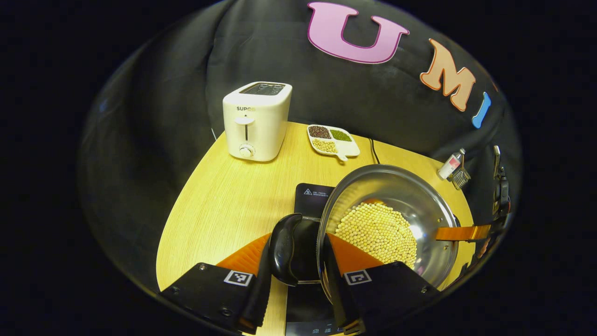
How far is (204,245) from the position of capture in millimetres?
173

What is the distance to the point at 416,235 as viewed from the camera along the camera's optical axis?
0.176m

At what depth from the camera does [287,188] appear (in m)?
0.293

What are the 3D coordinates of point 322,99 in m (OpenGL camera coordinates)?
(0.075, 0.263, -0.419)

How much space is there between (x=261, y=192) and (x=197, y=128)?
1.289 ft

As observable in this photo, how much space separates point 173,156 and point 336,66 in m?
0.614

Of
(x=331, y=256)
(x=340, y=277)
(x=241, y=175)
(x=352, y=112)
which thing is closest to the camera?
(x=340, y=277)

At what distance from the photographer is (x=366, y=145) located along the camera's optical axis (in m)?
0.483

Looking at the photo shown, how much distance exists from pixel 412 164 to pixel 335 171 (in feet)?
1.225

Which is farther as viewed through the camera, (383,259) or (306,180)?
(306,180)

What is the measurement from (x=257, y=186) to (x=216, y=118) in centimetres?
38.4

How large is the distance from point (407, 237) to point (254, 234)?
255 mm

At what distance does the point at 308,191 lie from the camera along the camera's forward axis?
0.236m

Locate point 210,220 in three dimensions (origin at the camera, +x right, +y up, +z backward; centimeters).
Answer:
(-15.0, -9.2, -20.8)

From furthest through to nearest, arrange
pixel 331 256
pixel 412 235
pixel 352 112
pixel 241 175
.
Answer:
pixel 352 112 > pixel 241 175 > pixel 412 235 > pixel 331 256

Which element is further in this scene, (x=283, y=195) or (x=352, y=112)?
(x=352, y=112)

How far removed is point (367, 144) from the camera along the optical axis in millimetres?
489

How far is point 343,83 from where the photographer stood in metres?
0.364

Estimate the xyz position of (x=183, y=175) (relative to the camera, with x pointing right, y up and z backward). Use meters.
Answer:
(-0.450, -0.017, -0.454)

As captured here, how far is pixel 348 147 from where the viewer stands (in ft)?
1.402

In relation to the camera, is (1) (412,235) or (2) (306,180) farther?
(2) (306,180)

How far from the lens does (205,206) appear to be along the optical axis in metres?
0.223

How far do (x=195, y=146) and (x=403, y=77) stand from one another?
0.777 metres
